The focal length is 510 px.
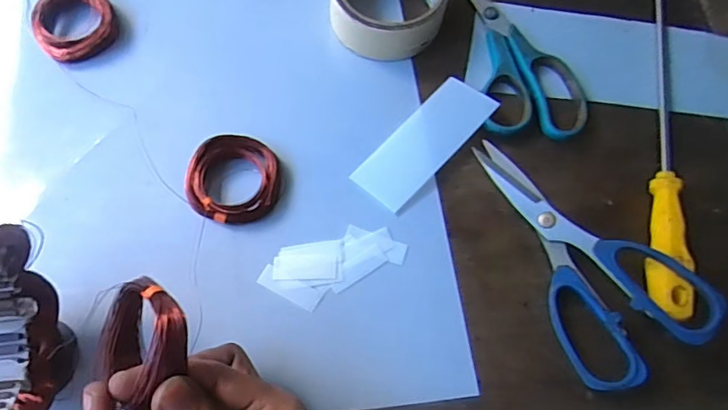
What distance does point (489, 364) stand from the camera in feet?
1.101

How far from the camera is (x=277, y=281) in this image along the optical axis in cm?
33.9

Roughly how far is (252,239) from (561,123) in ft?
0.823

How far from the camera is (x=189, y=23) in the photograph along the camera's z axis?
412 mm

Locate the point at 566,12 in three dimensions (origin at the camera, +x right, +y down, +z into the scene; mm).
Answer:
(166, -160, 441)

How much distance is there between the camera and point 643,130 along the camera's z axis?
0.404 m

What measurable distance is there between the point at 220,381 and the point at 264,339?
80 mm

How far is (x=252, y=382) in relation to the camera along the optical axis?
0.251 m

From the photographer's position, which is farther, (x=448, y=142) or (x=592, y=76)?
(x=592, y=76)

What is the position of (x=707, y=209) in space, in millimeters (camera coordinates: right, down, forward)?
(250, 3, 397)

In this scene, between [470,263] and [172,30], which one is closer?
[470,263]

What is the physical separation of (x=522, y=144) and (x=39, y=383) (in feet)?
1.169

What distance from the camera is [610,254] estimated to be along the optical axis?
13.42 inches

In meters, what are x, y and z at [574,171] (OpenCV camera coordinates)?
(0.152, -0.025, 0.388)

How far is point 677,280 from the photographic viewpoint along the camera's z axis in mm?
338

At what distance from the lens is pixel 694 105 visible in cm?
41.8

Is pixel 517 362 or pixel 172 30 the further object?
pixel 172 30

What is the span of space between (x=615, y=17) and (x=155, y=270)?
0.415 meters

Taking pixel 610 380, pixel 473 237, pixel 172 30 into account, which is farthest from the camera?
pixel 172 30

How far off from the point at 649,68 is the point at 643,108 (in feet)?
0.130

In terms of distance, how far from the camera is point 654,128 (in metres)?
0.403

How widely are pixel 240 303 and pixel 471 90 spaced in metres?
0.233

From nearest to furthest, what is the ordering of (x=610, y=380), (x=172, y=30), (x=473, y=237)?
(x=610, y=380), (x=473, y=237), (x=172, y=30)
